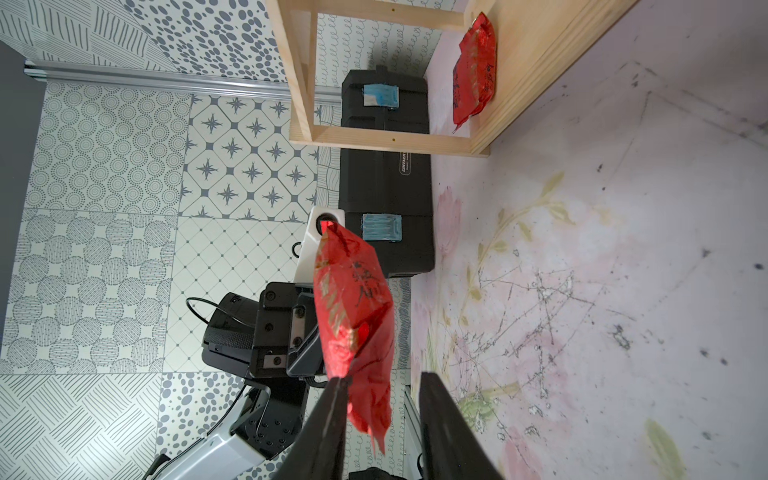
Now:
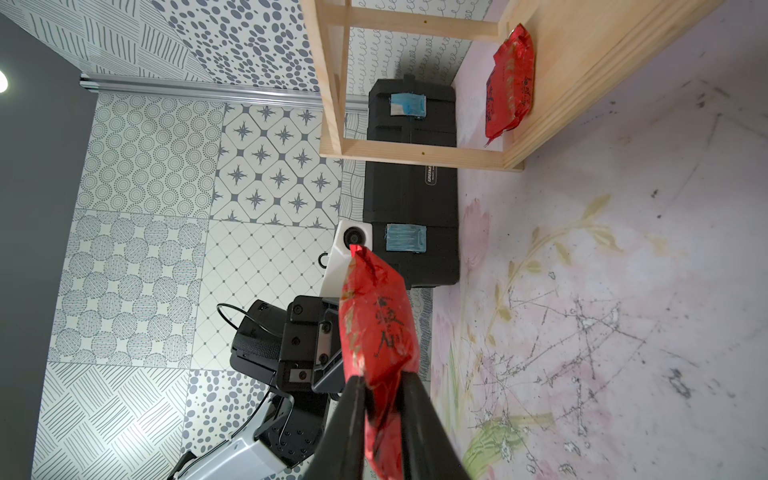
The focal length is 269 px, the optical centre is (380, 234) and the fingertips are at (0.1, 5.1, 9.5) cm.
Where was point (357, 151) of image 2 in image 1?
[327, 137]
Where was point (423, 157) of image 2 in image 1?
[394, 144]
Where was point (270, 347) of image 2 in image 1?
[242, 338]
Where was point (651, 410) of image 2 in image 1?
[599, 365]
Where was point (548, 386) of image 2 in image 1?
[514, 356]
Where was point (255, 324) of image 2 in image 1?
[227, 316]
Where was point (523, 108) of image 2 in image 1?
[486, 94]
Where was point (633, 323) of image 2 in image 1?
[584, 289]
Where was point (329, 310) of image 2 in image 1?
[303, 294]
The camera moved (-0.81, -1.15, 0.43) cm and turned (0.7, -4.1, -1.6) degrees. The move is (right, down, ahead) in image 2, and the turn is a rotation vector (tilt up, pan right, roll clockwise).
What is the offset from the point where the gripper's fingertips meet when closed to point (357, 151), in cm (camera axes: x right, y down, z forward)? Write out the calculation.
In image 1: (327, 137)
Lens distortion: small, but non-square pixels can throw off triangulation
Depth ≈ 29.4 cm
Right of the camera ≈ -2.5 cm
Down from the camera ≈ -8.5 cm
From the fingertips = (right, down, depth) - fingertips = (-2.5, -8.5, 29.4) - (0.1, 5.1, 9.5) = (-2.6, -13.6, 19.9) cm
Between the fingers? no
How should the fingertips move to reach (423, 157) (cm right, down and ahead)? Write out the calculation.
In image 1: (394, 144)
Lens distortion: small, but non-square pixels can throw off triangulation
Depth ≈ 29.8 cm
Right of the camera ≈ 4.8 cm
Down from the camera ≈ -7.9 cm
From the fingertips = (right, down, depth) - fingertips = (4.8, -7.9, 29.8) - (0.1, 5.1, 9.5) = (4.7, -13.0, 20.3) cm
Between the fingers? no
